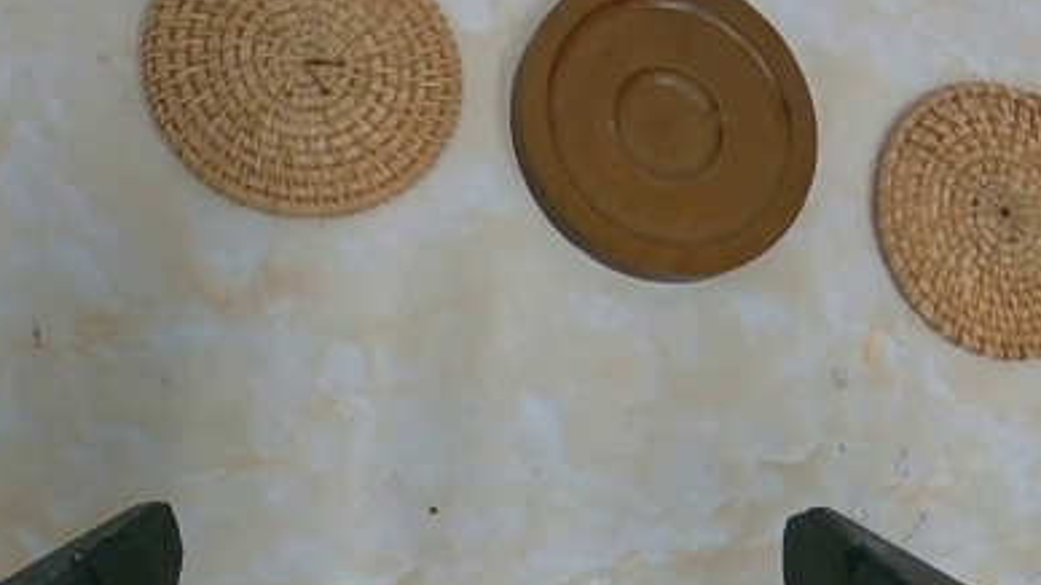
From this photo, how wide is the brown coaster seen at (661, 116)? In inches, please. No need to be exact.
4 inches.
How far from the camera would you say the woven coaster seen at (296, 52) is? In inches, please. No need to be exact.
13 inches.
